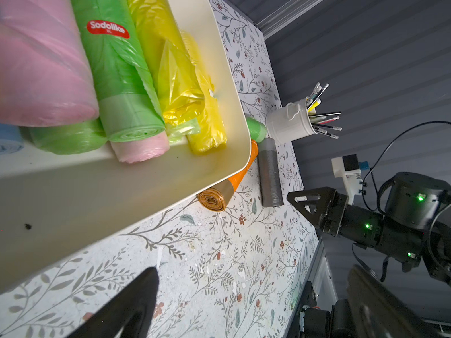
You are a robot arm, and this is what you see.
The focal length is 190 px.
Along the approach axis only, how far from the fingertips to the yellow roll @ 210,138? In the gripper's forward direction, the gap from the tips to the yellow roll @ 210,138 measures 7.5 in.
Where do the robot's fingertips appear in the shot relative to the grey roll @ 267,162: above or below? The robot's fingertips appear below the grey roll @ 267,162 in the shot.
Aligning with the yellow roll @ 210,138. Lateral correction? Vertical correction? To center the yellow roll @ 210,138 on the tool axis, the gripper moves 2.2 in left and 0.1 in up.
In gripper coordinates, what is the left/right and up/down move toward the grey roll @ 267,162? The alignment correction needed for the grey roll @ 267,162 in the gripper's own frame is 1.4 in right and 3.6 in down.
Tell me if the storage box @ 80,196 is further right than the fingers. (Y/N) N
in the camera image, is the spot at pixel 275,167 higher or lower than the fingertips In the camera image, the spot at pixel 275,167 appears higher than the fingertips.
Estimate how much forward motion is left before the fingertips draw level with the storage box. For the fingertips to be even with the storage box, the arm must advance 3.1 in.
